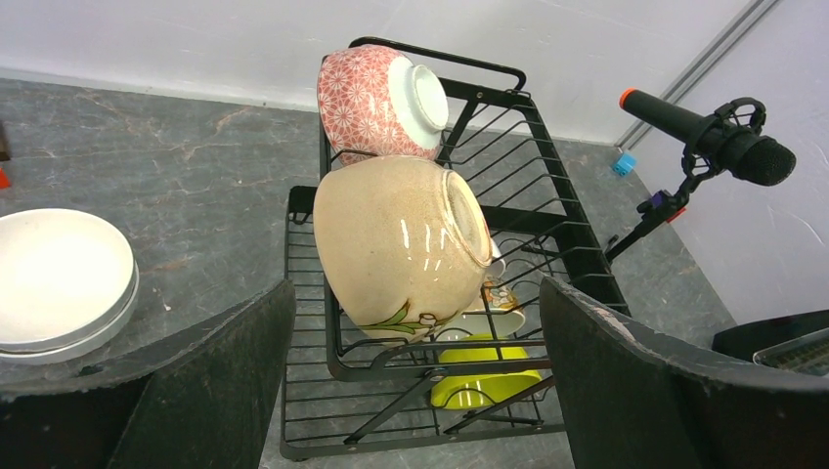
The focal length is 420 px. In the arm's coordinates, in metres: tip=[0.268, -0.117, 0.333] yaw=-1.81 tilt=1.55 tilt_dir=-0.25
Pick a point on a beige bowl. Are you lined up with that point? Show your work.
Beige bowl: pixel (396, 244)
Spot straight below the gripper: (360, 370)
Offset right in the image: about 0.003 m
Offset up in the image: about 0.047 m
Image right, in the arm's axes = (cos(yaw), sin(yaw)) = (cos(-1.81), sin(-1.81)) = (-0.237, -0.972)
Image up, in the arm's axes = (-sin(yaw), cos(yaw)) = (0.972, -0.237)
Move = offset right * image right + offset up * image up = 0.003 * (-0.237, -0.972) + 0.047 * (0.972, -0.237) = (0.045, -0.014) m
New position = tip + move = (0.268, -0.117) + (0.045, -0.014) = (0.313, -0.131) m
Distance to move = sqrt(0.045^2 + (-0.014)^2) = 0.047 m
Lined up (within 0.02 m)? 0.047 >= 0.02, so no
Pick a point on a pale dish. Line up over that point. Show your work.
Pale dish: pixel (60, 283)
Spot straight below the gripper: (360, 370)
Offset right in the image: about -0.209 m
Offset up in the image: about 0.095 m
Image right, in the arm's axes = (cos(yaw), sin(yaw)) = (cos(-1.81), sin(-1.81)) = (-0.237, -0.972)
Image up, in the arm's axes = (-sin(yaw), cos(yaw)) = (0.972, -0.237)
Move = offset right * image right + offset up * image up = -0.209 * (-0.237, -0.972) + 0.095 * (0.972, -0.237) = (0.142, 0.181) m
New position = tip + move = (0.268, -0.117) + (0.142, 0.181) = (0.410, 0.064) m
Distance to move = sqrt(0.142^2 + 0.181^2) = 0.230 m
Lined up already (within 0.02 m)? 0.230 >= 0.02, so no
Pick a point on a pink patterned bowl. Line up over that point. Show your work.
Pink patterned bowl: pixel (376, 98)
Spot straight below the gripper: (360, 370)
Offset right in the image: about -0.012 m, ignoring height (the point only appears right of the landing spot because of the viewpoint)
Offset up in the image: about 0.169 m
Image right, in the arm's axes = (cos(yaw), sin(yaw)) = (cos(-1.81), sin(-1.81)) = (-0.237, -0.972)
Image up, in the arm's axes = (-sin(yaw), cos(yaw)) = (0.972, -0.237)
Move = offset right * image right + offset up * image up = -0.012 * (-0.237, -0.972) + 0.169 * (0.972, -0.237) = (0.167, -0.028) m
New position = tip + move = (0.268, -0.117) + (0.167, -0.028) = (0.435, -0.145) m
Distance to move = sqrt(0.167^2 + (-0.028)^2) = 0.169 m
Lined up already (within 0.02 m)? 0.169 >= 0.02, so no
